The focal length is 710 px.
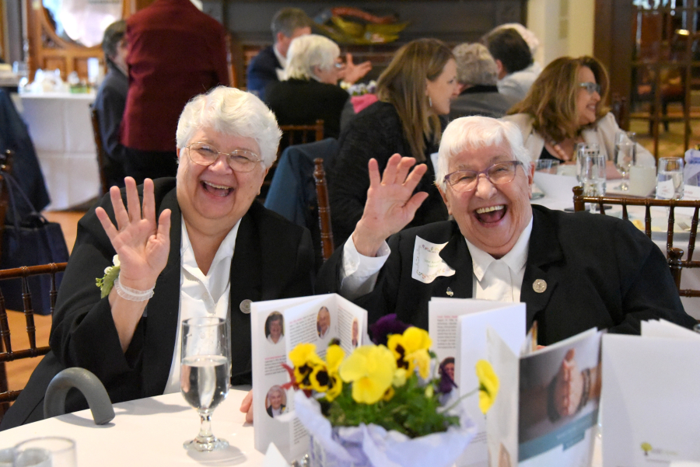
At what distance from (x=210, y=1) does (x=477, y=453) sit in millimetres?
7542

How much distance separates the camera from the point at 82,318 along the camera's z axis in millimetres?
1522

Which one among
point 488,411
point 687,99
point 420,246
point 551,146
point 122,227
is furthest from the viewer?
point 687,99

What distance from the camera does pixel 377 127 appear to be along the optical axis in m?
3.09

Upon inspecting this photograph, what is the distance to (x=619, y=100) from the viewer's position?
551 cm

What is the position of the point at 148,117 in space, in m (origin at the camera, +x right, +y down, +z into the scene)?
(-1.14, -0.66, 4.01)

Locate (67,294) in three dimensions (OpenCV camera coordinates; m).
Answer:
(-0.64, 0.14, 1.60)

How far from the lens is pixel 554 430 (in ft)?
2.88

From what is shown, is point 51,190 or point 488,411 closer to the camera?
point 488,411

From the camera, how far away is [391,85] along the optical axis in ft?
10.6

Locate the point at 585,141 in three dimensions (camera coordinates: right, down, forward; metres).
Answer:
(1.26, -0.50, 3.79)

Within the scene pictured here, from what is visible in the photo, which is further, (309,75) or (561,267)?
(309,75)

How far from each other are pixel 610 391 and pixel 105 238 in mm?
1194

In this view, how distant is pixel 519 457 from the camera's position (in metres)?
0.86

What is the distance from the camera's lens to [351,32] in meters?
7.86

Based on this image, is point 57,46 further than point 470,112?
Yes

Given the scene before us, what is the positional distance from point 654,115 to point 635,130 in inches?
8.6

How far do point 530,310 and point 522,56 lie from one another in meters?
3.55

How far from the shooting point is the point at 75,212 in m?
7.11

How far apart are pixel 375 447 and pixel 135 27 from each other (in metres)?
3.69

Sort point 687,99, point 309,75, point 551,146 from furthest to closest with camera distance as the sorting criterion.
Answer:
point 687,99
point 309,75
point 551,146

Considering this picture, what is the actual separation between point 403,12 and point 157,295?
274 inches

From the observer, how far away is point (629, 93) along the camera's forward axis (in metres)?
6.66
